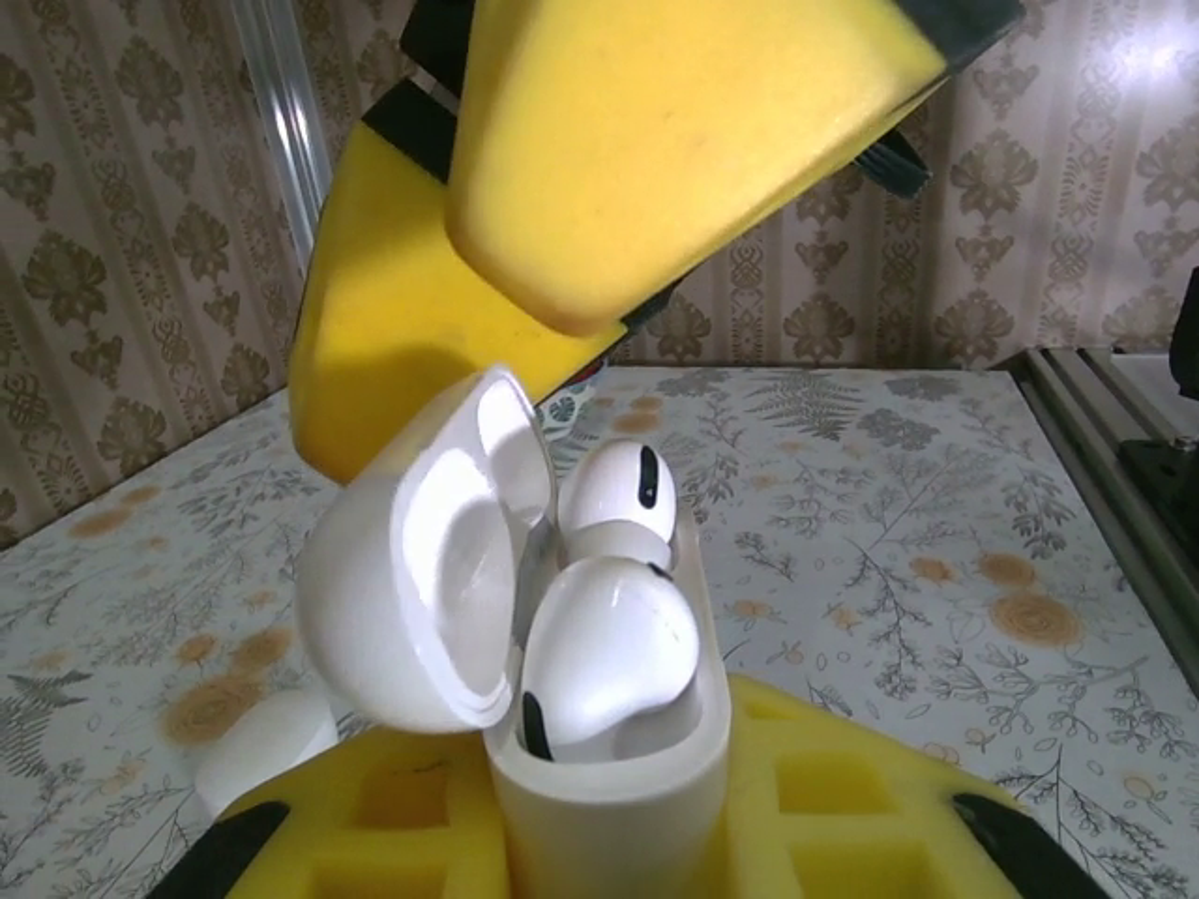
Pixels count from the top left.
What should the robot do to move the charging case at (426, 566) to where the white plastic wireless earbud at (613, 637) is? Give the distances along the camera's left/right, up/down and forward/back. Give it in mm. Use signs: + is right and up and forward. 14, -6, 3
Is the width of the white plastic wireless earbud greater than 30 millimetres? nope
